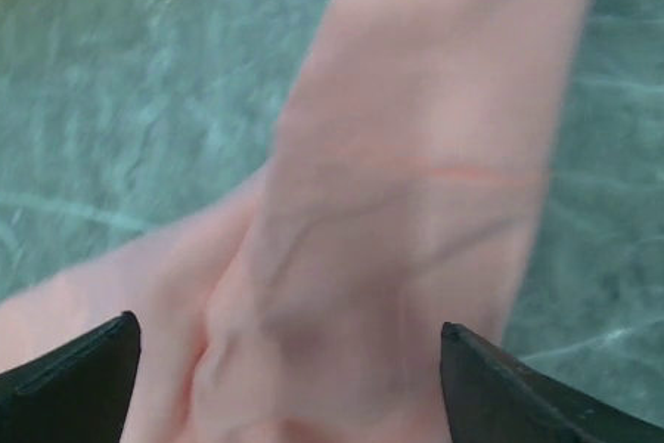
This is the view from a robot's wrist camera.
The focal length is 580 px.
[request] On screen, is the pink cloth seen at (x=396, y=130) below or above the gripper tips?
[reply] Above.
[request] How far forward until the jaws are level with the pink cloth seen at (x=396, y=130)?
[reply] 6cm.
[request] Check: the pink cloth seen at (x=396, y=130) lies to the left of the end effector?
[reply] No.
